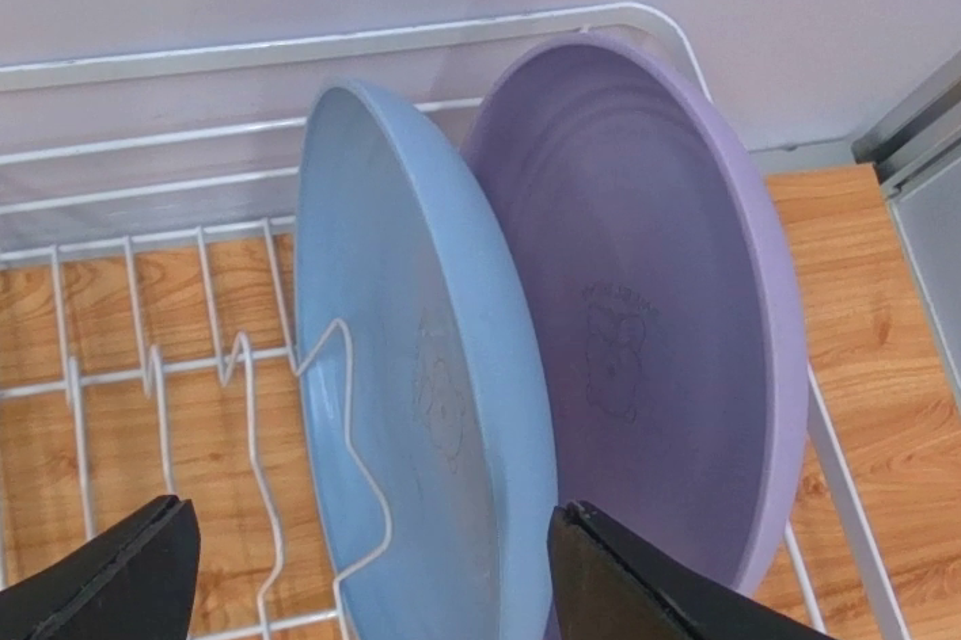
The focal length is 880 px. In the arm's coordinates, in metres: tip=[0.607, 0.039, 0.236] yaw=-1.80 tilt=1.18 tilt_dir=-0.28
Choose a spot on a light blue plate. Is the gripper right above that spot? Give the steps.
Light blue plate: at (429, 437)
Spot straight below the gripper: (308, 609)
Error right in the picture ~ 0.030 m
Error up in the picture ~ 0.042 m
Picture right, in the arm's axes = (cos(yaw), sin(yaw)) = (cos(-1.80), sin(-1.80)) = (-0.227, -0.974)
Picture up, in the arm's axes = (-sin(yaw), cos(yaw)) = (0.974, -0.227)
Move = error right * picture right + error up * picture up = 0.030 * (-0.227, -0.974) + 0.042 * (0.974, -0.227) = (0.034, -0.039) m
Target = tip + move = (0.607, 0.039) + (0.034, -0.039) = (0.641, 0.000) m
Length of the move = sqrt(0.034**2 + (-0.039)**2) = 0.052 m
Lined up (within 0.02 m)? 0.052 >= 0.02, so no
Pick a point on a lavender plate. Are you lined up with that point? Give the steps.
Lavender plate: at (675, 315)
Spot straight below the gripper: (308, 609)
Error right in the picture ~ 0.099 m
Error up in the picture ~ 0.074 m
Picture right, in the arm's axes = (cos(yaw), sin(yaw)) = (cos(-1.80), sin(-1.80)) = (-0.227, -0.974)
Picture up, in the arm's axes = (-sin(yaw), cos(yaw)) = (0.974, -0.227)
Move = error right * picture right + error up * picture up = 0.099 * (-0.227, -0.974) + 0.074 * (0.974, -0.227) = (0.050, -0.113) m
Target = tip + move = (0.607, 0.039) + (0.050, -0.113) = (0.657, -0.074) m
Length of the move = sqrt(0.050**2 + (-0.113)**2) = 0.124 m
Lined up (within 0.02 m)? 0.124 >= 0.02, so no
